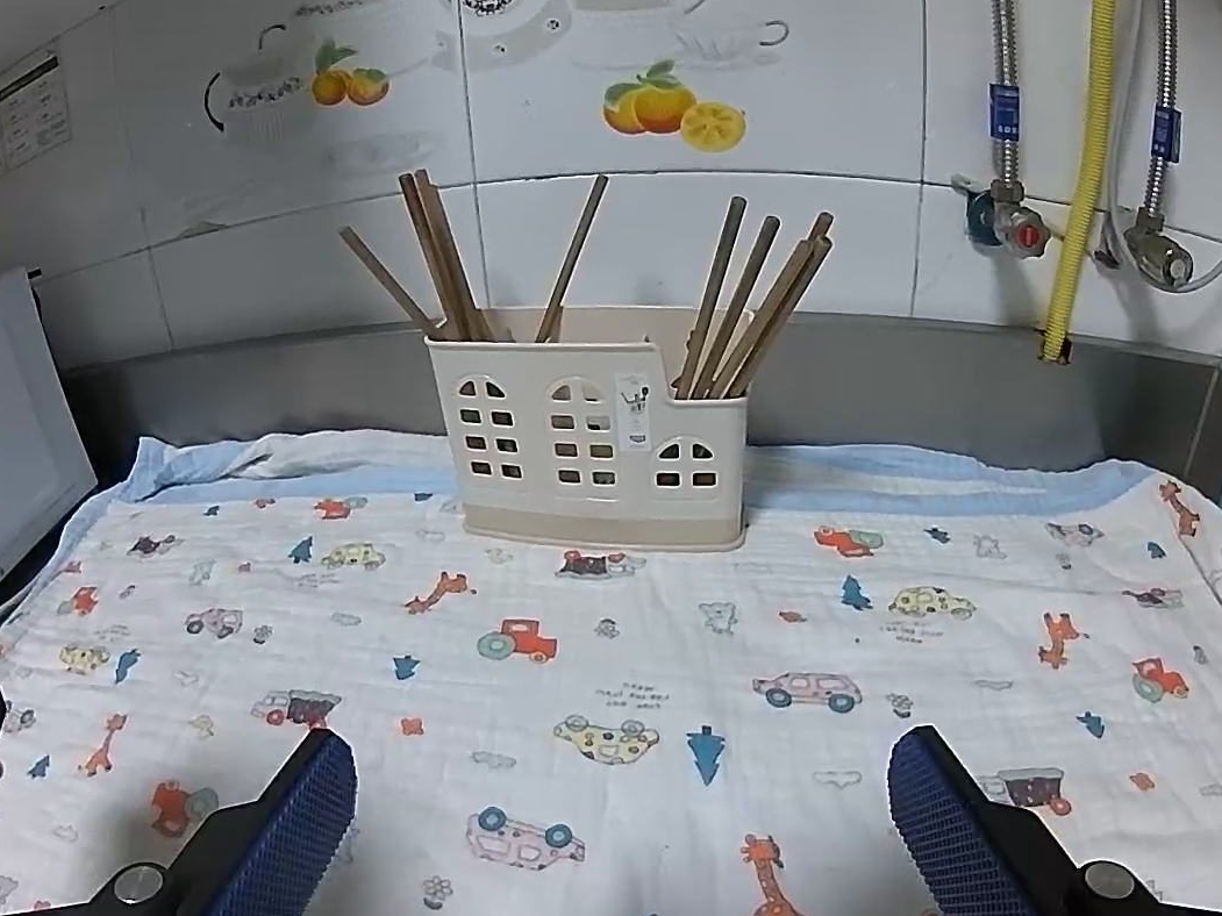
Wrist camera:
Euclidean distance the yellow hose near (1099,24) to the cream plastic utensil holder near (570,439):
469 mm
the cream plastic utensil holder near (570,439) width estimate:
188 mm
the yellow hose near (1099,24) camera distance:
299 mm
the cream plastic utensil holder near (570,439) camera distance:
431 mm
